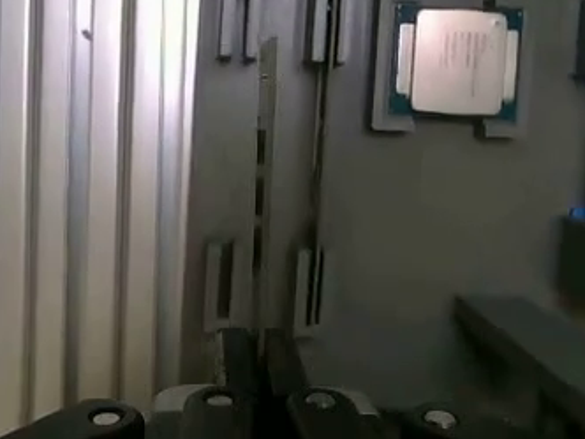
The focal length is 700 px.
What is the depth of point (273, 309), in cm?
29.3
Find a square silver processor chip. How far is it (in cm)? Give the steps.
Position in the image: (457, 55)
Edges: (398, 58), (514, 66)
Span in the image = √((514 - 398)² + (66 - 58)²) = 116 px
Real span ≈ 4.8 cm
Depth = focal length · real span / span in the image = 700 · 4.8 / 116 = 29.0 cm
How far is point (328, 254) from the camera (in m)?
0.289
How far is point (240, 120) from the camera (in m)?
0.293
